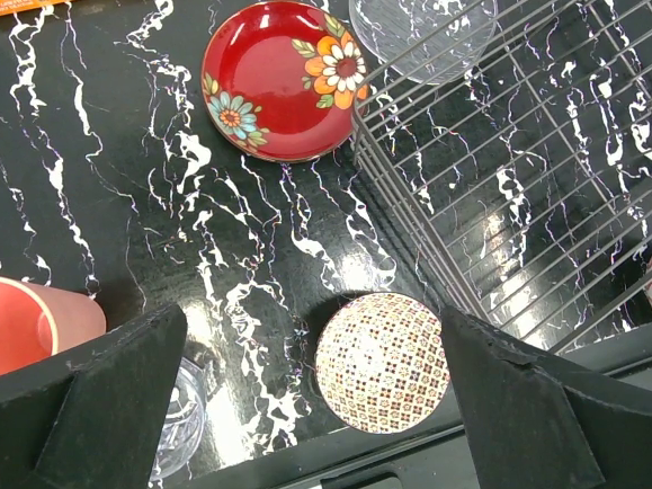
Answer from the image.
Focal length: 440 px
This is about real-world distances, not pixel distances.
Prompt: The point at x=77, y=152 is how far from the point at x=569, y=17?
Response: 20.8 inches

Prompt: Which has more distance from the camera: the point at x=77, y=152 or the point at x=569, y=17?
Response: the point at x=569, y=17

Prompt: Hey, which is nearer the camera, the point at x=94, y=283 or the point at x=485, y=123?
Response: the point at x=94, y=283

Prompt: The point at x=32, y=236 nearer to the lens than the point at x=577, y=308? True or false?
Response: true

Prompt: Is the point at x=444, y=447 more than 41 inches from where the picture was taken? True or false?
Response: false

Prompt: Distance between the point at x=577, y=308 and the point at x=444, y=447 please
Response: 7.8 inches

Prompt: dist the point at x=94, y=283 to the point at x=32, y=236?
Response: 2.7 inches

